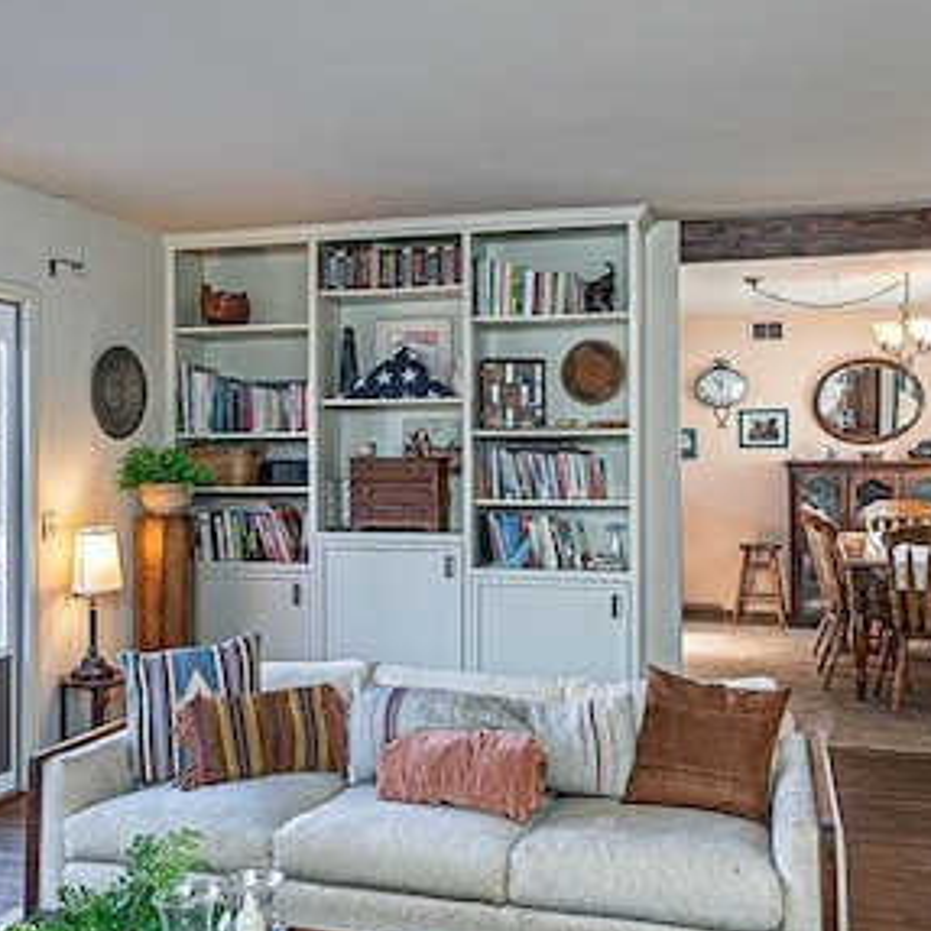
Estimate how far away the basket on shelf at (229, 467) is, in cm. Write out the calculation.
Opposite edges: (189, 455), (263, 456)
True span ≈ 37.2 cm
Span in the image = √((263 − 189)² + (456 − 455)²) = 74 px
Focal length ≈ 1100 px
Distance from the camera = focal length × true span / span in the image = 1100 × 37.2 / 74 = 553.0 cm
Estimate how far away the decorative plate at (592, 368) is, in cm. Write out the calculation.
Opposite edges: (559, 372), (626, 372)
True span ≈ 31.8 cm
Span in the image = 626 − 559 = 67 px
Distance from the camera = focal length × true span / span in the image = 1100 × 31.8 / 67 = 522.1 cm
